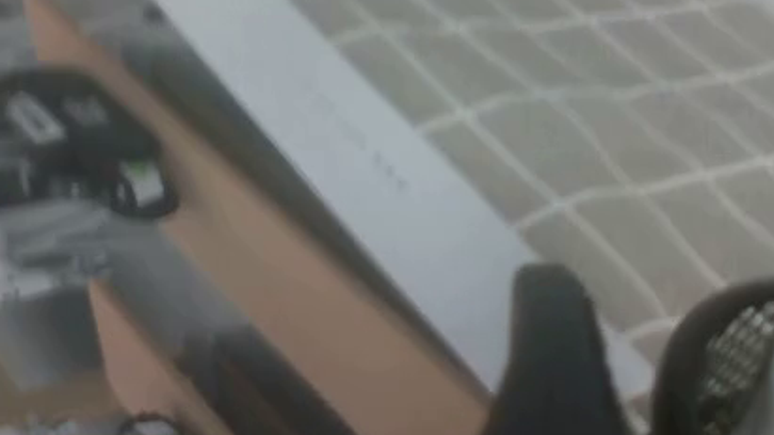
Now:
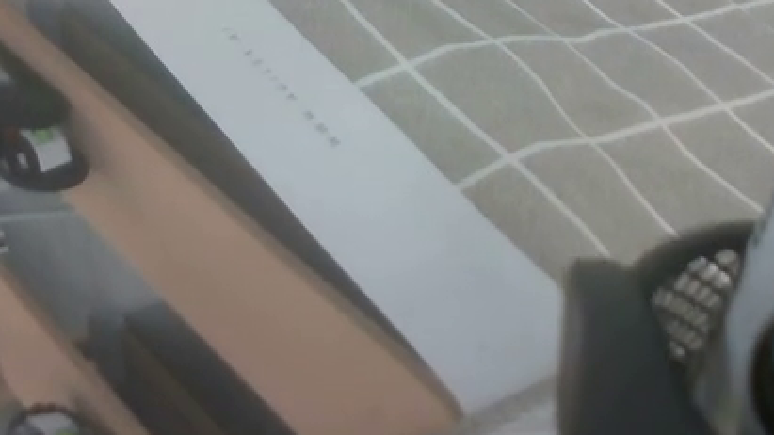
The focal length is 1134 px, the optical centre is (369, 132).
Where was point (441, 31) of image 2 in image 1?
[495, 82]
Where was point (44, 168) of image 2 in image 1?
[140, 199]
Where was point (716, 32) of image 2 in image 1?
[755, 91]
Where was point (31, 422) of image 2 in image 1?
[137, 429]
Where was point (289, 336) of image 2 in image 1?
[363, 361]
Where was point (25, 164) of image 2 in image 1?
[123, 196]
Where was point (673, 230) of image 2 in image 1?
[719, 279]
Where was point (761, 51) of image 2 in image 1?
out of view
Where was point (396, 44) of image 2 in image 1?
[453, 93]
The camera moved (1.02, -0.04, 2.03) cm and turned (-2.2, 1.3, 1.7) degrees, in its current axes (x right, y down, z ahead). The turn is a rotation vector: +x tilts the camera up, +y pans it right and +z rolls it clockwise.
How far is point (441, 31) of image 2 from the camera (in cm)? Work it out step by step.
Match in image 1: (495, 82)
Lens distortion: small
Without the rotation = (495, 82) rotated by (2.2, -1.3, -1.7) degrees = (467, 35)
Disparity in x = 467 - 441 = 26 px
Pixels from centre = 467 - 369 = 98 px
Depth = (focal length * move right - pixels from centre * move ahead) / disparity = (1134 * 1.02 - 98 * 2.03) / 26 = (1156.68 - 198.94) / 26 = 957.74 / 26 = 36.8 cm
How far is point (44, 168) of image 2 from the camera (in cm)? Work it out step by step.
Match in image 1: (140, 199)
Lens distortion: small
Without the rotation = (140, 199) rotated by (2.2, -1.3, -1.7) degrees = (115, 163)
Disparity in x = 115 - 44 = 71 px
Pixels from centre = 115 - 369 = -254 px
Depth = (focal length * move right - pixels from centre * move ahead) / disparity = (1134 * 1.02 - (-254) * 2.03) / 71 = (1156.68 - (-515.62)) / 71 = 1672.3 / 71 = 23.6 cm
